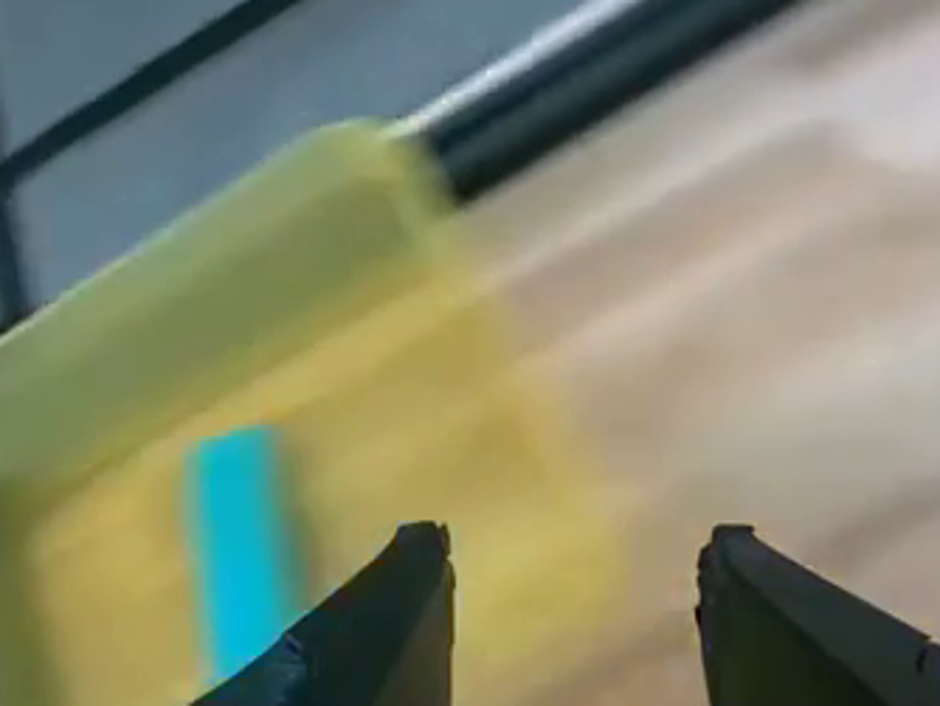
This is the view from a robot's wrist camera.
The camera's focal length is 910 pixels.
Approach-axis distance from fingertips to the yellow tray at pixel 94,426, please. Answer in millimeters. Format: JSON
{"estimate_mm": 158}
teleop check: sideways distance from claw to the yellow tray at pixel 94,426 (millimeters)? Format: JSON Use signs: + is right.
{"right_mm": -131}
